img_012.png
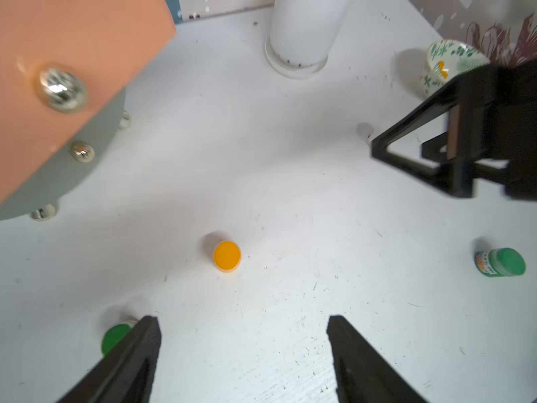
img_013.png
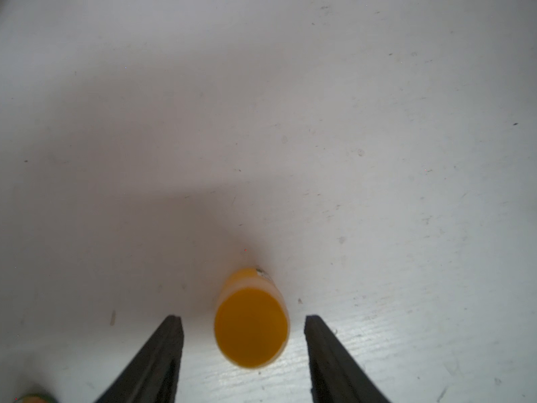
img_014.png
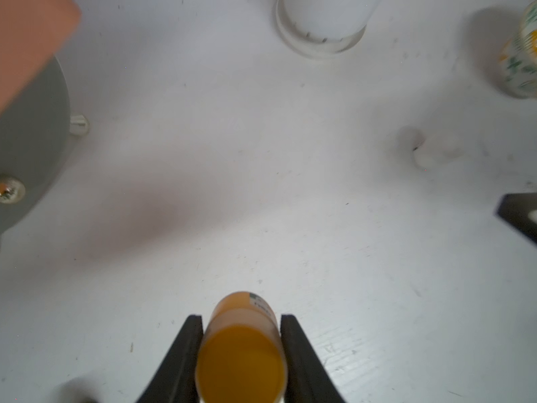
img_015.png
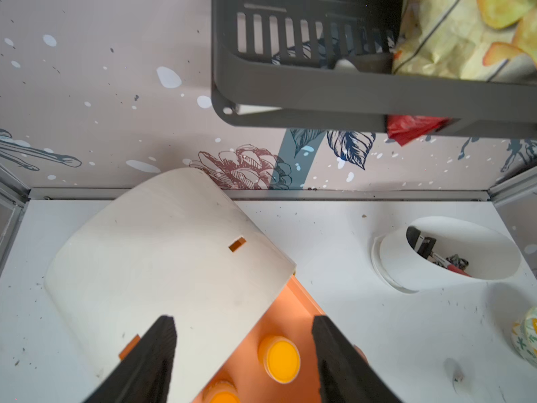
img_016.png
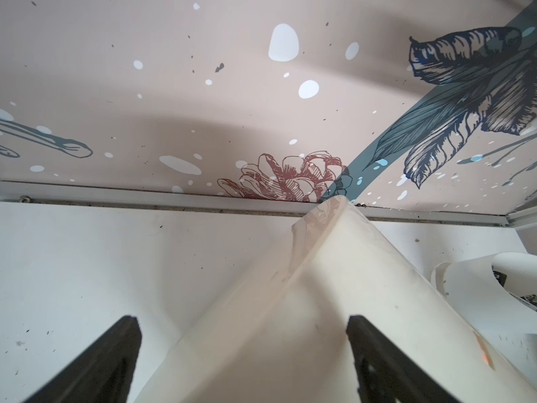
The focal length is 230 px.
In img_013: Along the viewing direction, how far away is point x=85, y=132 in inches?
4.8
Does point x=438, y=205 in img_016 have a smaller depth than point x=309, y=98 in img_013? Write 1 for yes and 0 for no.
0
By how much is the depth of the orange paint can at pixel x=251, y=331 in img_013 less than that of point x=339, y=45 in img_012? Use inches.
14.8
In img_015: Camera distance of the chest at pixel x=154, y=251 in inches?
7.4
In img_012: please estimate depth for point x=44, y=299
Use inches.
9.3
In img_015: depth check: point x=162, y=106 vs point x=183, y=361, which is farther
point x=162, y=106
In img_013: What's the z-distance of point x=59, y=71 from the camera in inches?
4.8
